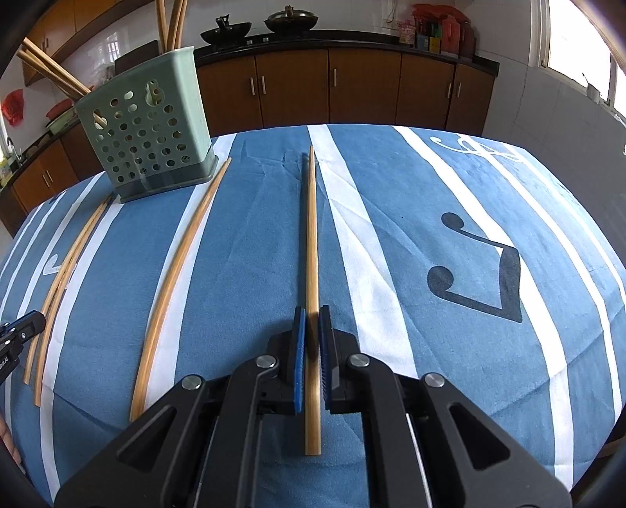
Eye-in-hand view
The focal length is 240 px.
the depth at pixel x=379, y=282?
Answer: 0.144 meters
the depth at pixel x=465, y=353?
Answer: 0.110 meters
the depth at pixel x=362, y=118?
Answer: 1.236 meters
